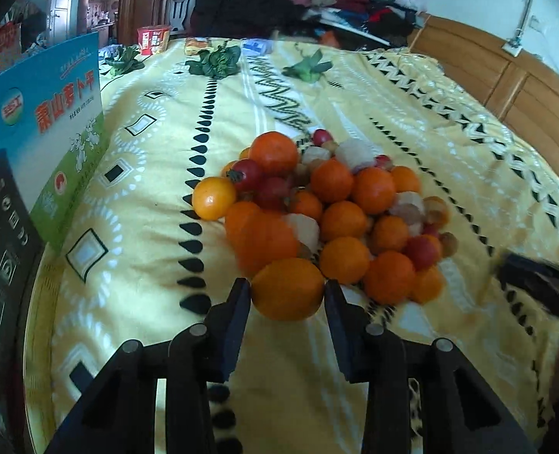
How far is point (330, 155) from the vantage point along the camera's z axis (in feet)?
0.810

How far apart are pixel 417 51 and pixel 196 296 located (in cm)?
149.7

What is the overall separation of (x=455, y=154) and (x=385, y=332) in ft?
1.635

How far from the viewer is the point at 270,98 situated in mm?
387

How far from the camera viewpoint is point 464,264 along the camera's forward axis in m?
0.202

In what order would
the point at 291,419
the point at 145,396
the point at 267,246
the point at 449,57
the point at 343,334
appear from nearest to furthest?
the point at 145,396 → the point at 343,334 → the point at 291,419 → the point at 267,246 → the point at 449,57

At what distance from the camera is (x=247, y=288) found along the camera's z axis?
11.2 cm

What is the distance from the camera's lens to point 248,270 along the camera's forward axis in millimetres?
155

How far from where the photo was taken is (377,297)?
0.159 metres

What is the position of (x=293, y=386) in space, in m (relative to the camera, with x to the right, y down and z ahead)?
(0.007, 0.093, 0.115)

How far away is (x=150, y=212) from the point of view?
6.78 inches

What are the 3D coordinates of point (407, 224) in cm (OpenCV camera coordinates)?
(11.9, -0.2, 19.7)

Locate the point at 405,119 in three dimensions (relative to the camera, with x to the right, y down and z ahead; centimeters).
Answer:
(28.6, -24.6, 44.4)

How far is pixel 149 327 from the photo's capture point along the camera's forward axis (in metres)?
0.118

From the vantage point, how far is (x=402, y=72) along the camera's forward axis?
26.24 inches

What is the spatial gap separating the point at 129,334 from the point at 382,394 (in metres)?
0.138

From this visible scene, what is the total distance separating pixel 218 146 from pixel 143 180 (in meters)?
0.094

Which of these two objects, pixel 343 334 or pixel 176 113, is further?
pixel 176 113

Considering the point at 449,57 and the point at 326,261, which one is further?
the point at 449,57

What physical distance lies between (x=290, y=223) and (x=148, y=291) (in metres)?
0.111

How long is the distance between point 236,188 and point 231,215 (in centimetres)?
2.4

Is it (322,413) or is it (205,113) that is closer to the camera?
(322,413)

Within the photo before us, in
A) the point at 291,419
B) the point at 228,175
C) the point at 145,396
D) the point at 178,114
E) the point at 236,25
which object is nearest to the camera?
the point at 145,396
